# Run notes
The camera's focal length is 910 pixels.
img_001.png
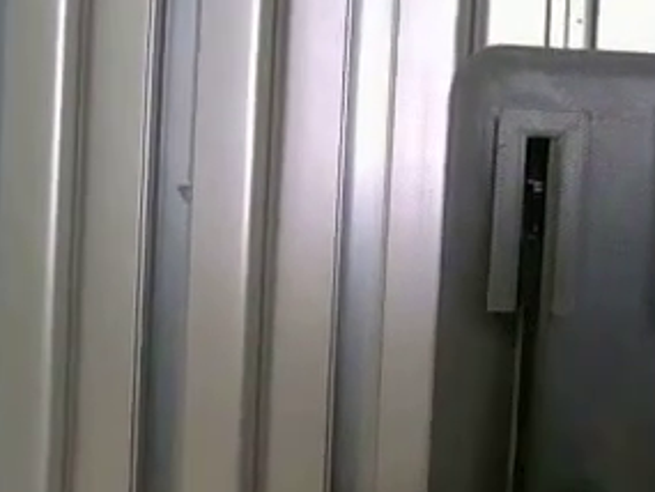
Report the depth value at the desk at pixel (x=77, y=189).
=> 19.2 centimetres
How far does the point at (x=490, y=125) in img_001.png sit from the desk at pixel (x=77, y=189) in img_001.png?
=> 8.5 centimetres
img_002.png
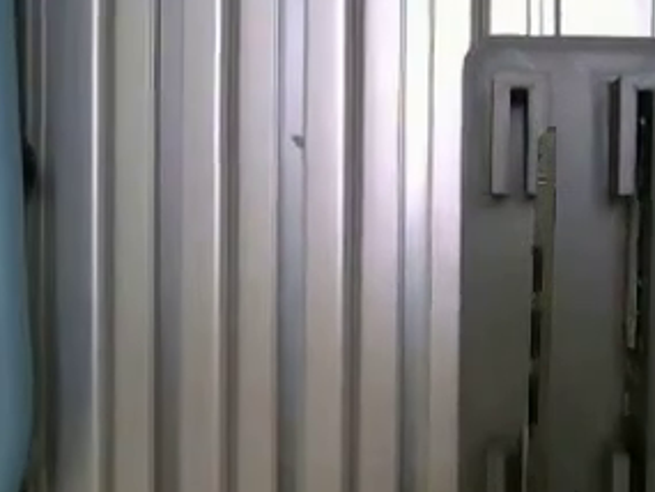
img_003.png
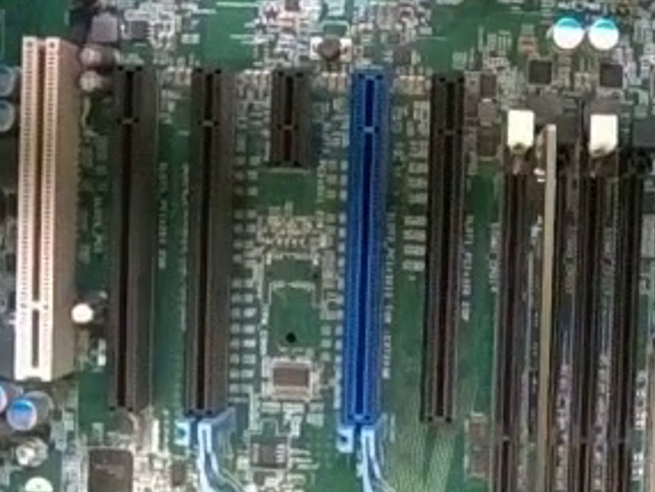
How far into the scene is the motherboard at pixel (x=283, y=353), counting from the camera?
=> 24.6 centimetres
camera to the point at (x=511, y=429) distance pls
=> 23.5 centimetres
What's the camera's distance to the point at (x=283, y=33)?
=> 24.3 centimetres
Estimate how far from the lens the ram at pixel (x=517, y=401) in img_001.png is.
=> 17.3 centimetres
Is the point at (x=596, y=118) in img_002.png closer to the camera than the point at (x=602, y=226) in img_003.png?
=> No
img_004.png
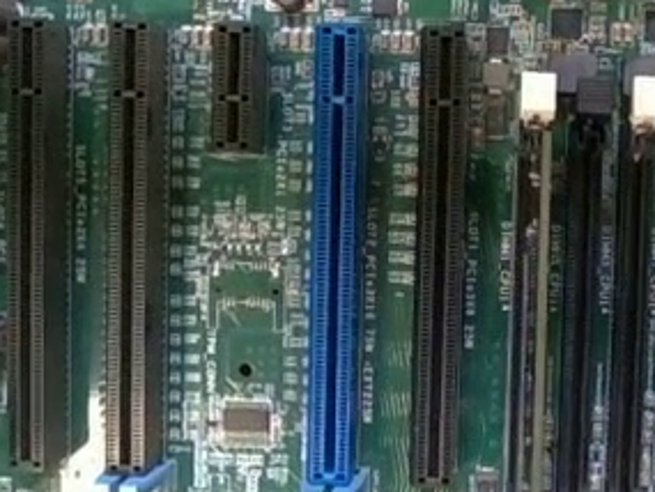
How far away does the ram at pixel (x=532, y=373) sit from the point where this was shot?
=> 17.9 centimetres
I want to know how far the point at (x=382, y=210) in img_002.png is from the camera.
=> 28.9 centimetres
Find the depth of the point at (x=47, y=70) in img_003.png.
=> 23.5 centimetres
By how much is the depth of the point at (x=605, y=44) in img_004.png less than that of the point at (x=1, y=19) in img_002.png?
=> 9.7 centimetres
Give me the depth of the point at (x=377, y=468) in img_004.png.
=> 18.8 centimetres
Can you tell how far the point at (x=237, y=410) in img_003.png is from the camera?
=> 24.8 centimetres
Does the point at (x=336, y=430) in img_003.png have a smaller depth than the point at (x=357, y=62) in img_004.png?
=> No
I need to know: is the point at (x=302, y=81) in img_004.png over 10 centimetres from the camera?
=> Yes
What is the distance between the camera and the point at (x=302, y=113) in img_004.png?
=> 18.7 centimetres
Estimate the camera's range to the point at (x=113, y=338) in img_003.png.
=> 24.1 centimetres
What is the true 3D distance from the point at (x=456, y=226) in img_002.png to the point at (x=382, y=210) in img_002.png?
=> 2.4 centimetres
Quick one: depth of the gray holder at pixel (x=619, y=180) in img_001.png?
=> 16.9 centimetres
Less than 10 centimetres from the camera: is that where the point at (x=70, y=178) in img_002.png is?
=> No
